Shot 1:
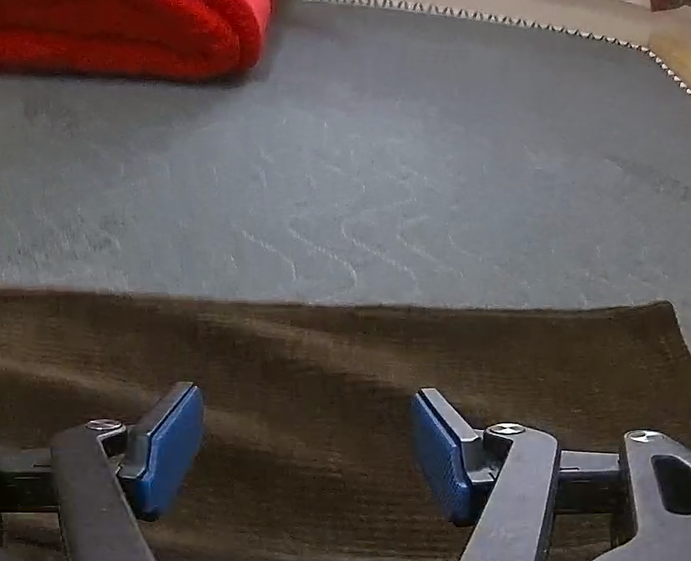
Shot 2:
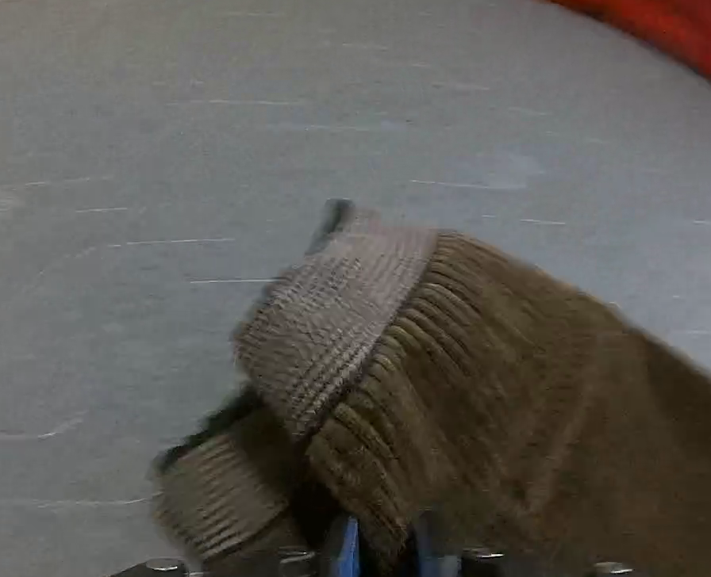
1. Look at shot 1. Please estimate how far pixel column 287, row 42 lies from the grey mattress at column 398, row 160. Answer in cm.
45.1
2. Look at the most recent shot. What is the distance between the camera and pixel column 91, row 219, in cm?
37.4
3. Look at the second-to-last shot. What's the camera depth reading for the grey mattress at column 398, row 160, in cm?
70.1
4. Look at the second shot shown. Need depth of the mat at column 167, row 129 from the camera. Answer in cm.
45.2
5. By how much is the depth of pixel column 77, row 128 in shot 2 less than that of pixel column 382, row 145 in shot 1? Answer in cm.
28.6
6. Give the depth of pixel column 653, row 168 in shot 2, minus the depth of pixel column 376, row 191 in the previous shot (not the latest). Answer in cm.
-10.6
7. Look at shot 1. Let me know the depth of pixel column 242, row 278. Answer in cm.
51.0
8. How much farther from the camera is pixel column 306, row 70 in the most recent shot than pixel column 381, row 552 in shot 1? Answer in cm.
23.3
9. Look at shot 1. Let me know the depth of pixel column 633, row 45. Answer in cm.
126.5
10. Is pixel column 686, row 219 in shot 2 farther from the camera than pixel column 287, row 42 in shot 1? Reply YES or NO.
NO
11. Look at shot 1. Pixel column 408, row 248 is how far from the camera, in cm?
56.6
